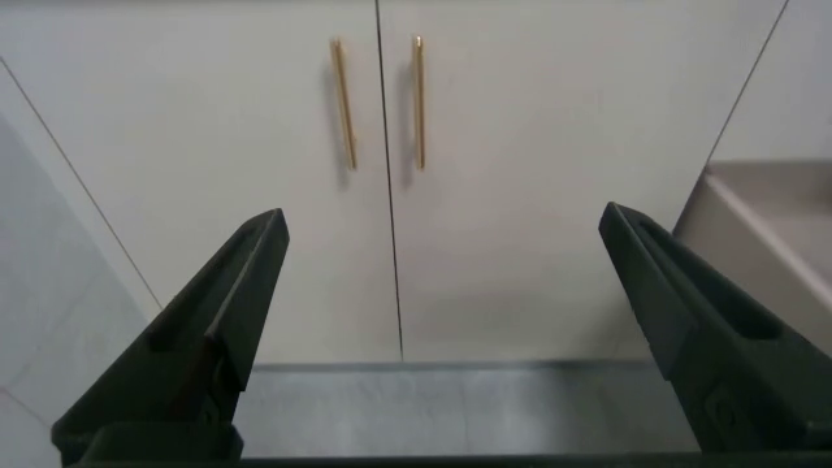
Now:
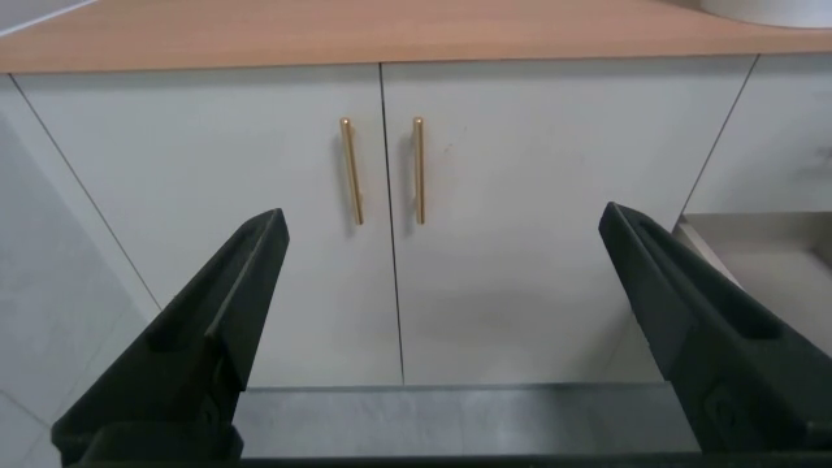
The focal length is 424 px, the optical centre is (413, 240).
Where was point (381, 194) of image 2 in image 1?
[377, 137]
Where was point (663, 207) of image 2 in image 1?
[686, 153]
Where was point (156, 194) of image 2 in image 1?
[130, 138]
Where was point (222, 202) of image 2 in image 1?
[203, 147]
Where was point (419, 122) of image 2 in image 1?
[418, 46]
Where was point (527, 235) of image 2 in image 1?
[536, 187]
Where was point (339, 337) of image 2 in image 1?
[334, 306]
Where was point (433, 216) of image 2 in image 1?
[434, 157]
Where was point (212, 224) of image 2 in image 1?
[193, 173]
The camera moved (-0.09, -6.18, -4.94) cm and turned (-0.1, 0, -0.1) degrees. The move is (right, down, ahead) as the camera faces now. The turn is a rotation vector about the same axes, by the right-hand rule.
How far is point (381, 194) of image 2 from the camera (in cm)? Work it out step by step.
Same point in image 1: (377, 137)
Lens distortion: small
Without the rotation = (377, 137) rotated by (0.1, 0, 0.1) degrees = (377, 136)
Parallax in y = 136 - 194 = -58 px
Pixels from centre = 136 - 240 = -104 px
Depth = (focal length × move down - pixels from centre × move ahead) / parallax = (424 × (-6.18) - (-104) × (-4.94)) / (-58) = (-2620.32 - 513.76) / (-58) = -3134.08 / (-58) = 54.0 cm
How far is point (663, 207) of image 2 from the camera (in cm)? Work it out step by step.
Same point in image 1: (686, 153)
Lens distortion: small
Without the rotation = (686, 153) rotated by (0.1, 0, 0.1) degrees = (686, 153)
Parallax in y = 153 - 207 = -54 px
Pixels from centre = 153 - 240 = -87 px
Depth = (focal length × move down - pixels from centre × move ahead) / parallax = (424 × (-6.18) - (-87) × (-4.94)) / (-54) = (-2620.32 - 429.78) / (-54) = -3050.1 / (-54) = 56.5 cm
